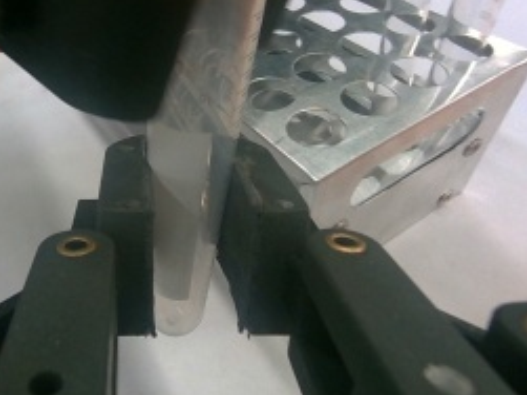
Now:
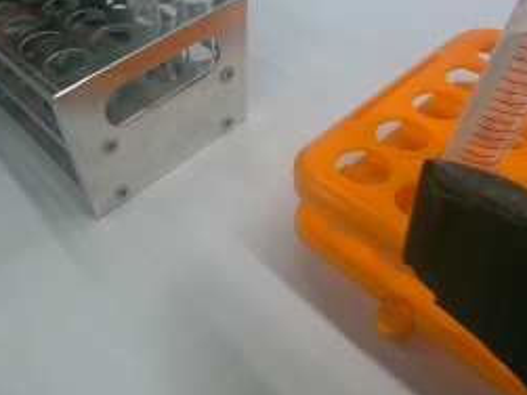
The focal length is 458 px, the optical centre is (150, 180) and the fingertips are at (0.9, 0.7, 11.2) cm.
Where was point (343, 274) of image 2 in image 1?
out of view
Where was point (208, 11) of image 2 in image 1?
[489, 79]
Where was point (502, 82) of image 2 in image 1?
out of view
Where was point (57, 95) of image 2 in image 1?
[317, 179]
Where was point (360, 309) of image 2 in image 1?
out of view
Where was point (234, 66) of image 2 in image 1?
[483, 138]
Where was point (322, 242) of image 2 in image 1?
out of view
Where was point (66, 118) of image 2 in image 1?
[316, 202]
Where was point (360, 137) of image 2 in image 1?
out of view
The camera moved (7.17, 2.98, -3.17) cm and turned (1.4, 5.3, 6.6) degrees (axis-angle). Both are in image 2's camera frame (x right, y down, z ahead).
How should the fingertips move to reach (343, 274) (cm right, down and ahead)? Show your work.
Match in image 1: out of view, so can't triangulate
Estimated depth ≈ 16.9 cm
Right of the camera = (x − centre x) × depth ÷ focal length = (343 − 150) × 16.9 ÷ 458 = 7.1 cm
Down from the camera = (y − centre y) × depth ÷ focal length = (274 − 180) × 16.9 ÷ 458 = 3.5 cm
Offset = (right, down, depth) − fingertips = (7.1, 3.5, 16.9) − (0.9, 0.7, 11.2) = (6.2, 2.8, 5.7) cm
Between the fingers? no
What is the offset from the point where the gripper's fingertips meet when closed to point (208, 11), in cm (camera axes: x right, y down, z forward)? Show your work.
Match in image 1: (489, 79)
Lens distortion: small
With the camera's turn undone = (489, 79) rotated by (-1.4, -5.3, -6.6) degrees = (414, 63)
Shift in x = 414 − 208 = 206 px
Pixels from centre = 414 − 150 = 264 px
Depth = (focal length × move right − pixels from centre × move ahead) ÷ shift = (458 × 7.17 − 264 × (-3.17)) ÷ 206 = (3283.86 − (-836.88)) ÷ 206 = 4120.74 ÷ 206 = 20.0 cm
Right of the camera = (x − centre x) × depth ÷ focal length = (208 − 150) × 20.0 ÷ 458 = 2.5 cm
Down from the camera = (y − centre y) × depth ÷ focal length = (11 − 180) × 20.0 ÷ 458 = -7.4 cm
Offset = (right, down, depth) − fingertips = (2.5, -7.4, 20.0) − (0.9, 0.7, 11.2) = (1.6, -8.1, 8.8) cm
Between the fingers? no
